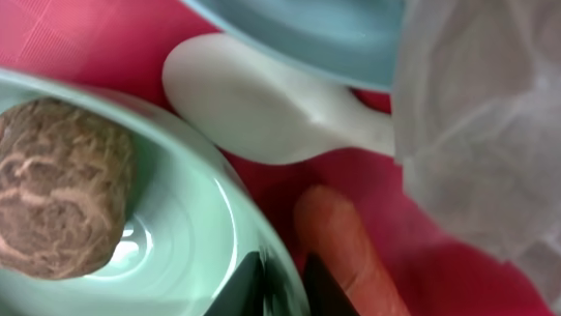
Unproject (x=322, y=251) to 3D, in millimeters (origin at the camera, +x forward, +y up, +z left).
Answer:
(100, -28, -12)

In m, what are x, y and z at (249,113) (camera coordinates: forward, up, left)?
(0.092, 0.012, 0.008)

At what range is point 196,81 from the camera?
9.1cm

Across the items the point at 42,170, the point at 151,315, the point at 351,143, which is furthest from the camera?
the point at 151,315

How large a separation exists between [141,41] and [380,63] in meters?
0.063

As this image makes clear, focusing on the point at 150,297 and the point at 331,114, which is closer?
the point at 331,114

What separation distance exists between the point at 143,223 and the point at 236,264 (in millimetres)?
32

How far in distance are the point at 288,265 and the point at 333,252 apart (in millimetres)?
25

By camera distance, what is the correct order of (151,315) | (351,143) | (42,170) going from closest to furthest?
(42,170) → (351,143) → (151,315)

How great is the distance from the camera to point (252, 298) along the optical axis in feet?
0.230

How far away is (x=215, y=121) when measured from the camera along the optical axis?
94mm

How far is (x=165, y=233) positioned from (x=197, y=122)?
0.127 ft

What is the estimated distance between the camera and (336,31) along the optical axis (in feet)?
0.287

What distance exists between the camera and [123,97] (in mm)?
91

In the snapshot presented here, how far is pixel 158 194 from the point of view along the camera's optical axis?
103 millimetres

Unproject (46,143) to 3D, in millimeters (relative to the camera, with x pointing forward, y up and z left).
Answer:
(74, 3, 52)

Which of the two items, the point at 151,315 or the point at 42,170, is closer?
the point at 42,170

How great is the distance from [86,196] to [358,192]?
7.9cm

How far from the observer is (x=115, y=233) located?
0.081 metres

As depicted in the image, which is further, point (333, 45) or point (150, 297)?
point (150, 297)

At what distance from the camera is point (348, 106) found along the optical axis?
0.304 ft

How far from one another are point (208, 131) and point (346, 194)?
4.9 cm

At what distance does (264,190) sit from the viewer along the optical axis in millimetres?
107
